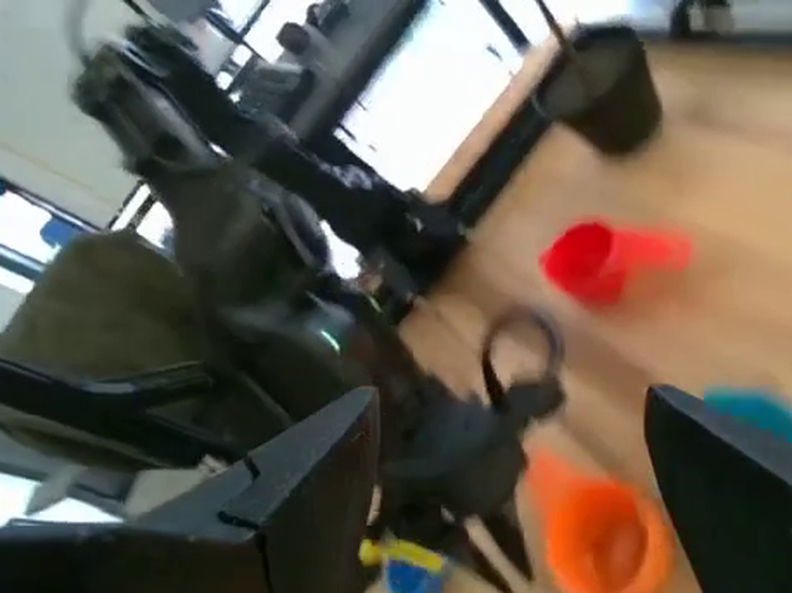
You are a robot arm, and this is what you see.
Input: The orange cup @ 611,543 — how much sideways and how much up or down to line up?
Output: right 99mm; down 252mm
Input: Say the depth of the orange cup @ 611,543.
Output: 416mm
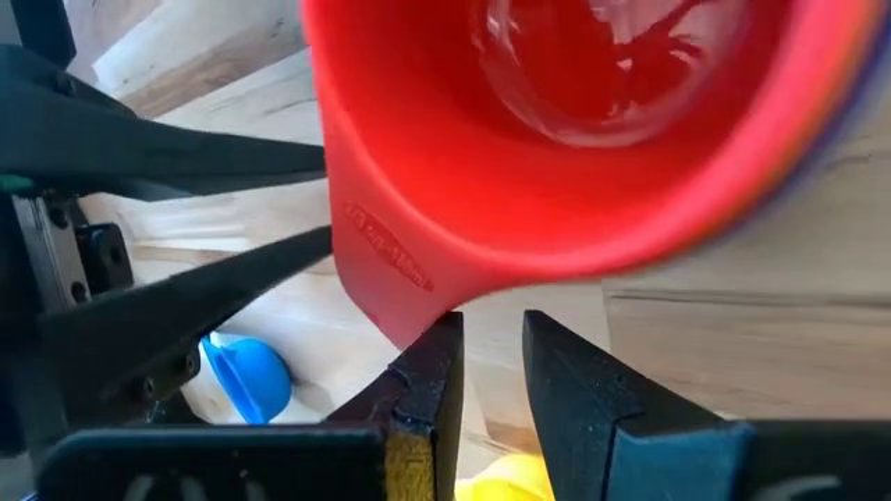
Input: The red cup — how much sideways and how much up or down to line up?
Output: left 4mm; up 34mm
Input: Say the depth of the red cup.
Output: 86mm
